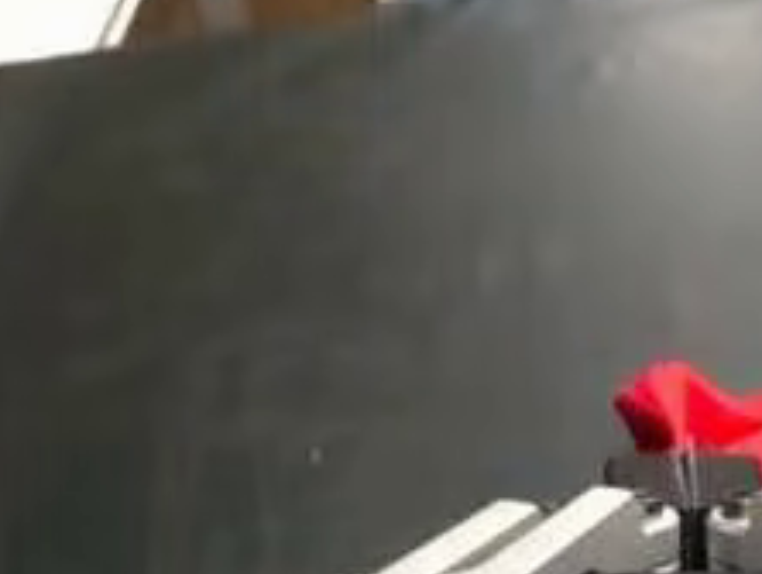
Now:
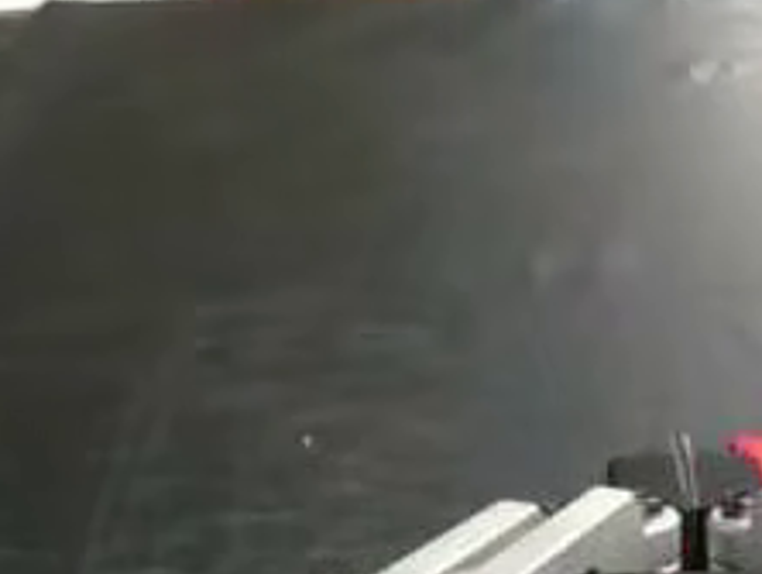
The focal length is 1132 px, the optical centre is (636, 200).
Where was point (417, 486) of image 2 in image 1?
[413, 477]
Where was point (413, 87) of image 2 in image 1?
[353, 114]
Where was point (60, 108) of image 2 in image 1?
[34, 173]
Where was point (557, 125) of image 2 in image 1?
[486, 136]
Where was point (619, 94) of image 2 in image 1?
[537, 99]
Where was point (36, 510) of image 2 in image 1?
[103, 540]
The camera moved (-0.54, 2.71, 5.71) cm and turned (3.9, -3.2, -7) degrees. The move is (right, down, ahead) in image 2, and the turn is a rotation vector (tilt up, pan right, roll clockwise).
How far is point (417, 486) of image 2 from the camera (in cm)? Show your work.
Match in image 1: (413, 477)
Lens distortion: small
With the camera's turn undone = (413, 477) rotated by (-3.9, 3.2, 7) degrees = (437, 531)
Disparity in y = 531 - 486 = 45 px
Pixels from centre = 531 - 200 = 331 px
Depth = (focal length * move down - pixels from centre * move ahead) / disparity = (1132 * 2.71 - 331 * 5.71) / 45 = (3067.72 - 1890.01) / 45 = 1177.71 / 45 = 26.2 cm
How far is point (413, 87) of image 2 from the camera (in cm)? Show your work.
Match in image 1: (353, 114)
Lens distortion: small
With the camera's turn undone = (353, 114) rotated by (-3.9, 3.2, 7) degrees = (428, 162)
Disparity in y = 162 - 87 = 75 px
Pixels from centre = 162 - 200 = -38 px
Depth = (focal length * move down - pixels from centre * move ahead) / disparity = (1132 * 2.71 - (-38) * 5.71) / 75 = (3067.72 - (-216.98)) / 75 = 3284.7 / 75 = 43.8 cm
